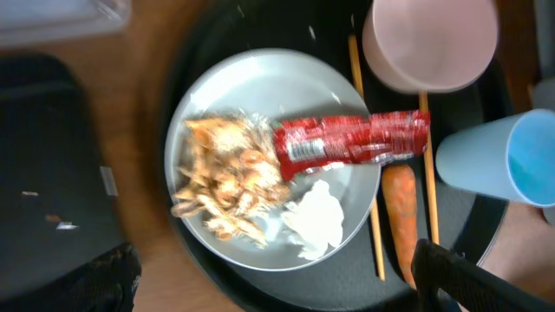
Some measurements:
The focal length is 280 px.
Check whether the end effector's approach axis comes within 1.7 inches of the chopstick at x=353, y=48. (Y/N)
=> N.
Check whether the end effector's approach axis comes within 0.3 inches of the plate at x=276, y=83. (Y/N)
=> N.
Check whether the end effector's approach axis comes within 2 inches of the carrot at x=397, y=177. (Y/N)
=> N.
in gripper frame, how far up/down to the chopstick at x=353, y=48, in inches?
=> Go 1.8 inches up.
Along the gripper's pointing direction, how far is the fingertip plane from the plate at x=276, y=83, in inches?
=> 7.5 inches in the pointing direction.
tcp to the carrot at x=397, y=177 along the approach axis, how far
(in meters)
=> The carrot at x=397, y=177 is 0.154 meters ahead.
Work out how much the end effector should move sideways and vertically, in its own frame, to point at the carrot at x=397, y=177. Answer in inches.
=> Shift 4.3 inches right and 2.3 inches down.
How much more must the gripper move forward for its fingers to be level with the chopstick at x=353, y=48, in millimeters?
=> Approximately 225 millimeters.
